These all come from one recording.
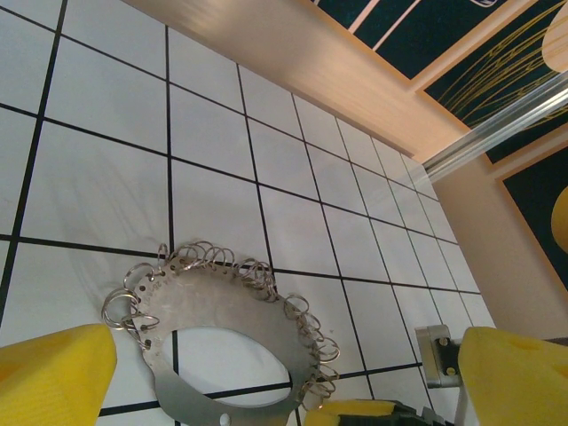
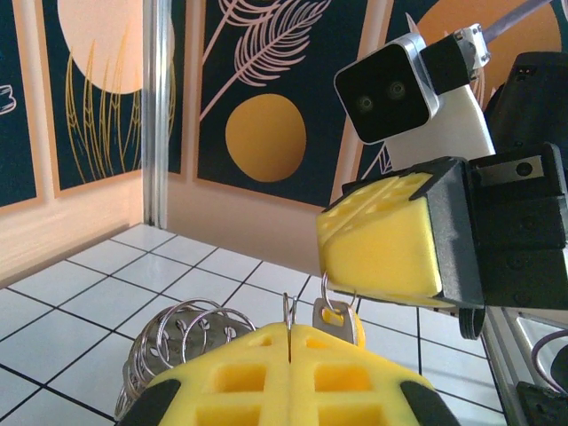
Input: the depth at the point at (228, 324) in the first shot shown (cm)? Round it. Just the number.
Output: 27
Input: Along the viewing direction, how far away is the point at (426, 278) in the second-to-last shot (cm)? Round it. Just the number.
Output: 53
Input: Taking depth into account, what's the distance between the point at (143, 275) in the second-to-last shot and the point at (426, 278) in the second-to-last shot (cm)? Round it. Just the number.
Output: 43
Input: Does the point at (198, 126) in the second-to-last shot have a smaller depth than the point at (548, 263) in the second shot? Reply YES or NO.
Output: NO
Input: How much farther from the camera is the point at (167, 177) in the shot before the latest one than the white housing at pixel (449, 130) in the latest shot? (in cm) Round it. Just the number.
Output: 13
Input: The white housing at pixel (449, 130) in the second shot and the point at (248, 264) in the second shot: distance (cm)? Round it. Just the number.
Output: 55
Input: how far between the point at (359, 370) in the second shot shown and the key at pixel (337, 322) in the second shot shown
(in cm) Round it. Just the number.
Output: 5
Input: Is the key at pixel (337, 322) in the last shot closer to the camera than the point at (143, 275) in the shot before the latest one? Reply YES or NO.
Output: YES
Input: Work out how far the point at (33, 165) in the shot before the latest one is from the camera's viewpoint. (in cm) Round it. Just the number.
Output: 24
